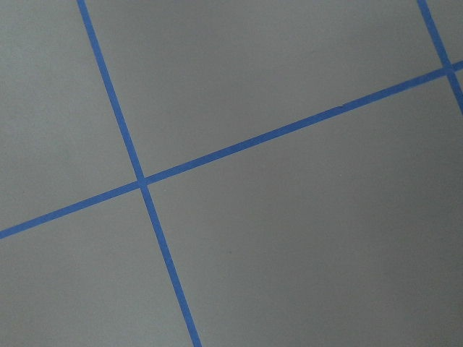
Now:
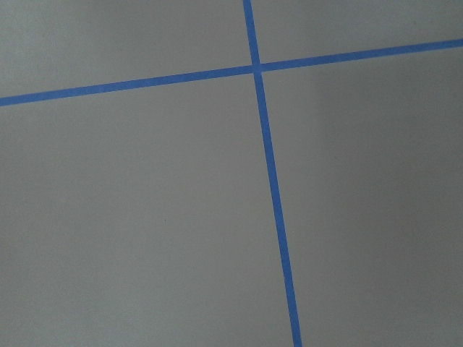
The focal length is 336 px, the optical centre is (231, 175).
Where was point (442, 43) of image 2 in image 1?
[317, 117]
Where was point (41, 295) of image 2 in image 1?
out of view
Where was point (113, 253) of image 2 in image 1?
out of view
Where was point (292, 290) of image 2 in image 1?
out of view
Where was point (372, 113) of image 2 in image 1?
[259, 203]
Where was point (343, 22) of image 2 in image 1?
[215, 120]
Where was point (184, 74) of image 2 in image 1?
[79, 201]
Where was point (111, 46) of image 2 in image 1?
[14, 190]
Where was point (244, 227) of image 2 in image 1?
[159, 333]
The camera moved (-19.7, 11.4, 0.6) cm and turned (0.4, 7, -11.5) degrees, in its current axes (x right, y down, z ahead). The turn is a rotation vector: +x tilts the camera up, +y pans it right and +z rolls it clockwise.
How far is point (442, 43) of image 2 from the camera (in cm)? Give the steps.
Match in image 1: (317, 117)
Lens distortion: small
Without the rotation = (317, 117) rotated by (-0.4, -7, 11.5) degrees = (284, 135)
Shift in x = 284 - 442 = -158 px
Pixels from centre = 284 - 231 = 53 px
Depth = (focal length * move right - pixels from centre * move ahead) / shift = (336 * (-19.7) - 53 * 0.6) / (-158) = (-6619.2 - 31.8) / (-158) = -6651 / (-158) = 42.1 cm
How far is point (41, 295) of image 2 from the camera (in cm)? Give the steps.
Match in image 1: out of view, so can't triangulate
Depth ~ 39.0 cm
